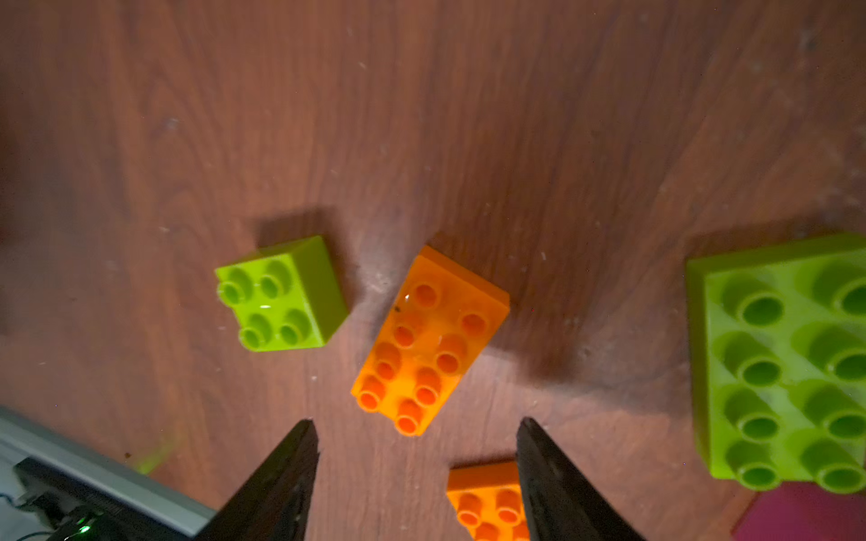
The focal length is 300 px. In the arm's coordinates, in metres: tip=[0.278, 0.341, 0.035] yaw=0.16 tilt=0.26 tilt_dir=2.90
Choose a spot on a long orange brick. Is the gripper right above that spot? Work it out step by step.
Long orange brick: pixel (432, 342)
Where the gripper would land: (429, 411)
Offset right in the image ~ 0.001 m
Offset up in the image ~ 0.023 m
Image right, in the arm's axes = (cos(yaw), sin(yaw)) = (cos(0.16), sin(0.16)) = (0.987, 0.159)
Image up, in the arm's axes = (-sin(yaw), cos(yaw)) = (-0.159, 0.987)
Move = offset right * image right + offset up * image up = 0.001 * (0.987, 0.159) + 0.023 * (-0.159, 0.987) = (-0.003, 0.023) m
New position = tip + move = (0.278, 0.341) + (-0.003, 0.023) = (0.275, 0.364) m
Distance to move = sqrt((-0.003)**2 + 0.023**2) = 0.023 m
Lined up (within 0.02 m)? 0.023 >= 0.02, so no
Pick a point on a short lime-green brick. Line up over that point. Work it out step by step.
Short lime-green brick: pixel (281, 294)
Where the gripper would land: (429, 411)
Offset right in the image ~ -0.045 m
Offset up in the image ~ 0.039 m
Image right, in the arm's axes = (cos(yaw), sin(yaw)) = (cos(0.16), sin(0.16)) = (0.987, 0.159)
Image up, in the arm's axes = (-sin(yaw), cos(yaw)) = (-0.159, 0.987)
Move = offset right * image right + offset up * image up = -0.045 * (0.987, 0.159) + 0.039 * (-0.159, 0.987) = (-0.051, 0.031) m
New position = tip + move = (0.278, 0.341) + (-0.051, 0.031) = (0.227, 0.372) m
Distance to move = sqrt((-0.051)**2 + 0.031**2) = 0.060 m
Lined up before the move (within 0.02 m)? 0.060 >= 0.02, so no
